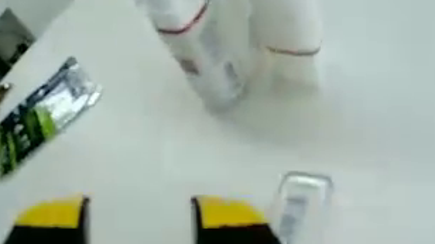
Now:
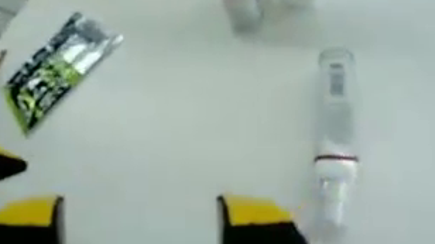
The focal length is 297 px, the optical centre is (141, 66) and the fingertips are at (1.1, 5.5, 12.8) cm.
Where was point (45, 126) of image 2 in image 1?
[15, 176]
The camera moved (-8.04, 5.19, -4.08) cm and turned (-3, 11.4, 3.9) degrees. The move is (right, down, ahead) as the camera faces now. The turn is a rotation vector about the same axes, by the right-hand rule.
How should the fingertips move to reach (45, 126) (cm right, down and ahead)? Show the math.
Same point in image 1: (15, 176)
Lens distortion: too large to triangulate
Depth by eye ≈ 30.2 cm
Right of the camera ≈ -10.3 cm
Down from the camera ≈ 6.4 cm
From the fingertips = (right, down, depth) − fingertips = (-10.3, 6.4, 30.2) − (1.1, 5.5, 12.8) = (-11.4, 0.9, 17.4) cm
Is that point where the fingertips would close? no
